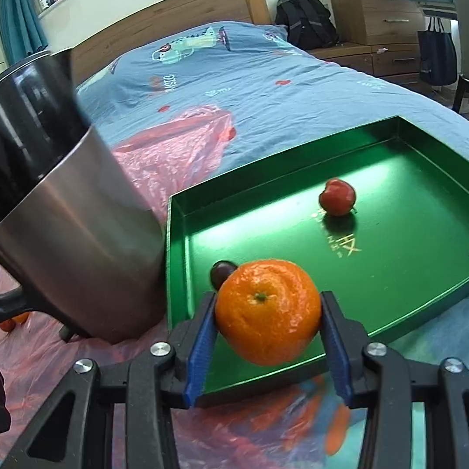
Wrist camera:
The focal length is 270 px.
Input: Please work out how wide the mandarin is.
Output: Somewhere near 4.1 centimetres.
Input: In this picture, how far from the camera is the mandarin?
Output: 9.3 centimetres from the camera.
